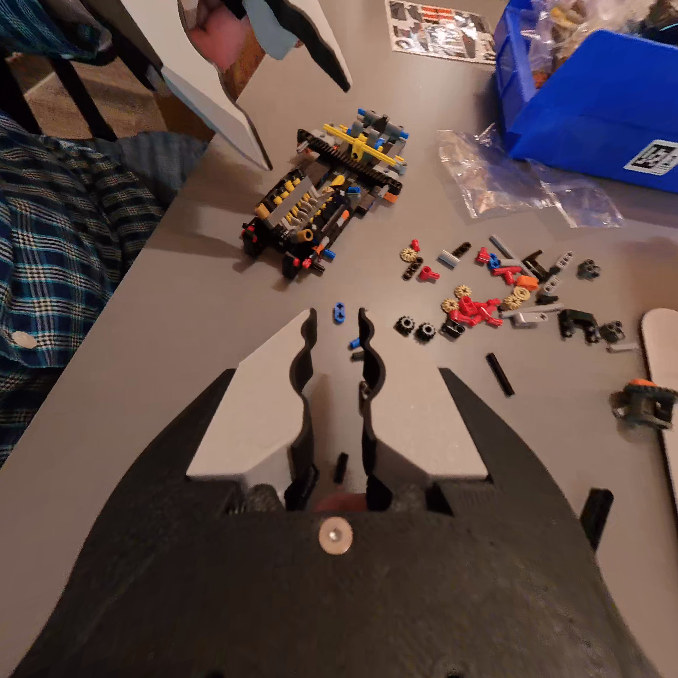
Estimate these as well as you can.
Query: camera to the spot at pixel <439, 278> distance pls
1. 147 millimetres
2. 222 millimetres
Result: 2
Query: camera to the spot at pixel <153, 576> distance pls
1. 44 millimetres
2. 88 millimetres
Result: 1
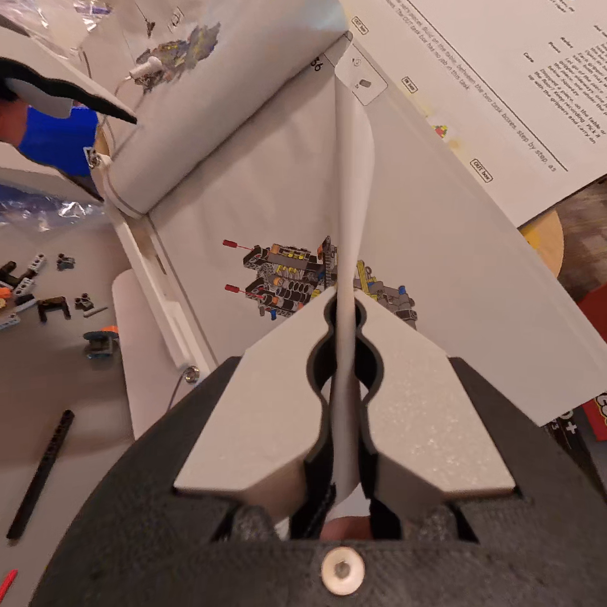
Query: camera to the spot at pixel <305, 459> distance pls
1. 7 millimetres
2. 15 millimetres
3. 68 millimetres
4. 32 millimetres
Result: 3
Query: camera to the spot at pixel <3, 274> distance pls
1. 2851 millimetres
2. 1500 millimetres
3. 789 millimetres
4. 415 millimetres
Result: 4
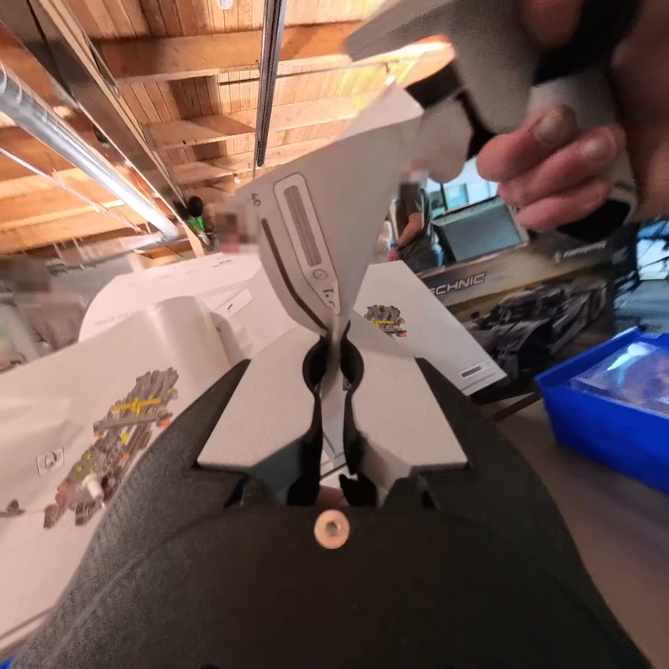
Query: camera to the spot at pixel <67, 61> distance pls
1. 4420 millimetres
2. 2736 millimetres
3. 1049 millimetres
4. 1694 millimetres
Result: 4
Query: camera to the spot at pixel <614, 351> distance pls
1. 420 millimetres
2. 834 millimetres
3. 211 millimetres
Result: 1
